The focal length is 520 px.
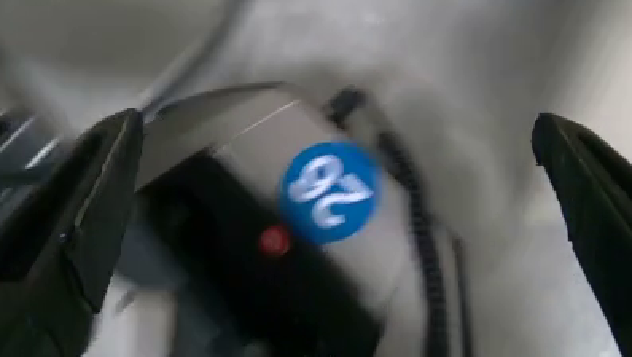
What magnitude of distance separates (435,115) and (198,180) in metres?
0.34

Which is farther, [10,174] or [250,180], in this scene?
[250,180]

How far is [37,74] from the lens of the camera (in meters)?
0.72

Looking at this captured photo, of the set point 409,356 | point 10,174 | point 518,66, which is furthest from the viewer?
point 518,66

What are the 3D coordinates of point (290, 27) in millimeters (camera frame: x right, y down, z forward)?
(-41, -246, 837)

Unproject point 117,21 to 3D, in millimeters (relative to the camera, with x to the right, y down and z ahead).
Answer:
(-291, -230, 740)

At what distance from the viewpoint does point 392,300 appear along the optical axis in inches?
21.98

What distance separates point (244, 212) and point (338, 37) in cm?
34.2

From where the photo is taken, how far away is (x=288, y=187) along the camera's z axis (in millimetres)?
608

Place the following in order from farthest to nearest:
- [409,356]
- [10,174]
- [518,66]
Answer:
[518,66] > [409,356] > [10,174]

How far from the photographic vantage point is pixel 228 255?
621mm

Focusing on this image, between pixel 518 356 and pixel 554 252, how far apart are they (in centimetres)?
13.3

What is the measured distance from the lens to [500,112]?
0.71 m

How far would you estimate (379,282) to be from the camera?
56.6cm

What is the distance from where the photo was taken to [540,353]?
2.120 feet

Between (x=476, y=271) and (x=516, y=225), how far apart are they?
7.8cm

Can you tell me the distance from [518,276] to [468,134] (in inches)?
7.62

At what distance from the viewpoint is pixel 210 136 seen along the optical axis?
630 millimetres

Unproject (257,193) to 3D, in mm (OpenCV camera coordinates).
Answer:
(-70, 17, 622)

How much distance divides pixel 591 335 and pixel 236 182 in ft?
1.49

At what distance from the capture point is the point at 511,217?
67.8cm

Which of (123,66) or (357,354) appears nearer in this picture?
(357,354)

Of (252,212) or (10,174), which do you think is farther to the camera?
(252,212)
